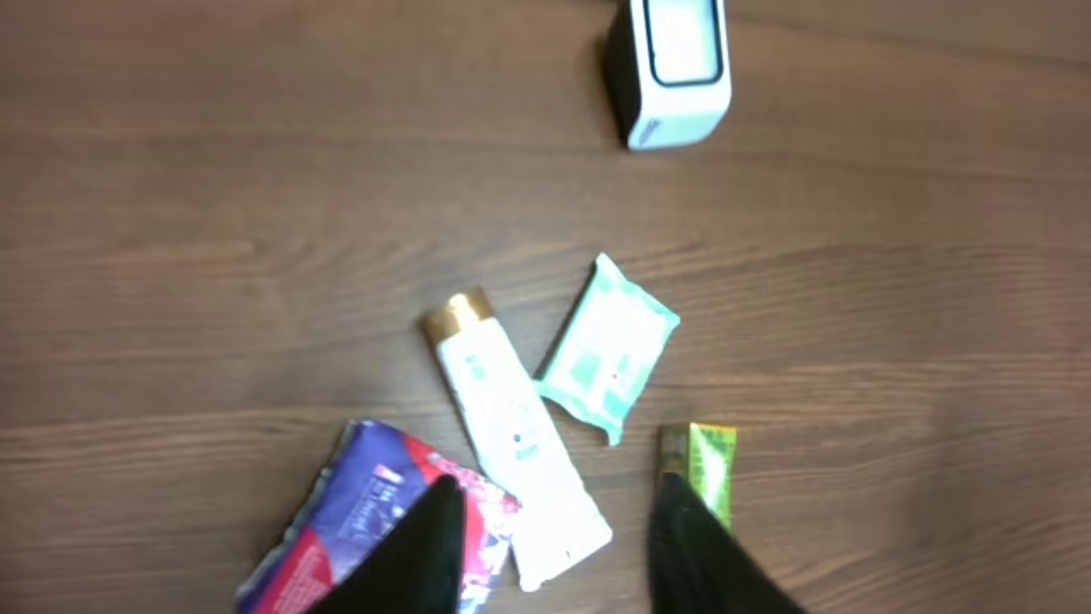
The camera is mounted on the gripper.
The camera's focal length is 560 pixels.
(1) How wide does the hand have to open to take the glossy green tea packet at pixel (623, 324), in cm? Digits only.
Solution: 7.7
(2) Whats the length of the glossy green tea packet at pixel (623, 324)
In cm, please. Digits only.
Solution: 12.0
